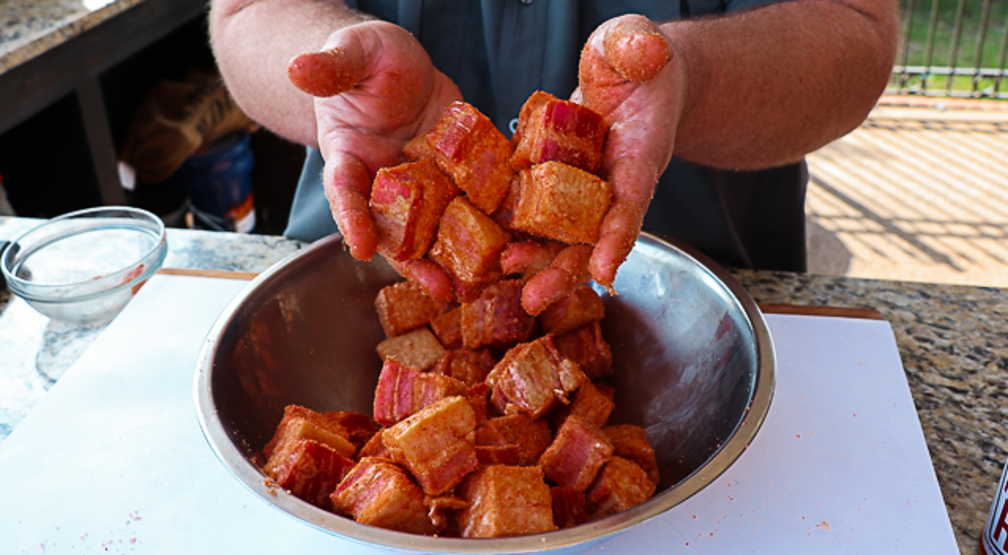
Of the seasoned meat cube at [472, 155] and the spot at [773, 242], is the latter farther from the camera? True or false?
true
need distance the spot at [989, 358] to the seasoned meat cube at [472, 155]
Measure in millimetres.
257 millimetres
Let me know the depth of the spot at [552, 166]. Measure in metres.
0.421 metres
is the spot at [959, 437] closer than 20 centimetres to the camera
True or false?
false
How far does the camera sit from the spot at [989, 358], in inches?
19.4 inches
